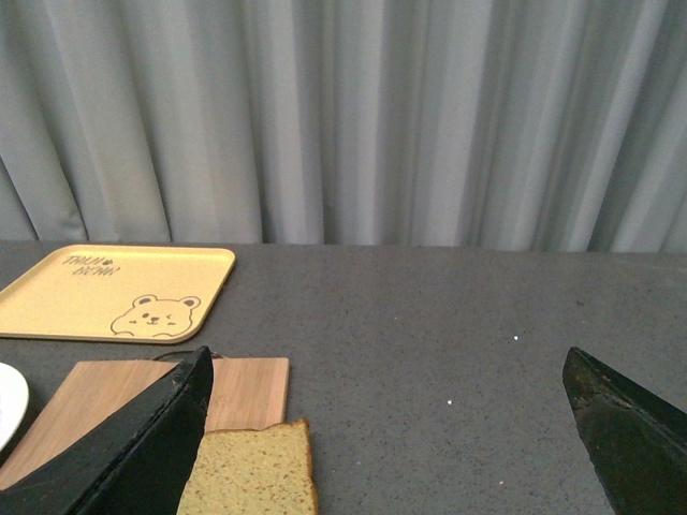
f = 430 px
Work out how far point 19,414 is from the camera's viewpoint. (Unit: mm) Return JSON.
Answer:
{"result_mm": 403}
Work out how far point 32,21 is from the camera's viewpoint. (Unit: mm) Return JSON.
Answer:
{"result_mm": 594}
Work out how far point 629,364 is from the camera's viewpoint. (Unit: mm) Return JSON.
Answer:
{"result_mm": 497}
Work out how far point 172,58 is from the camera's viewpoint. (Unit: mm) Return JSON.
Answer:
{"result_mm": 604}
Work out how far point 600,215 is from the camera's viewpoint. (Unit: mm) Return JSON.
Answer:
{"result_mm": 741}
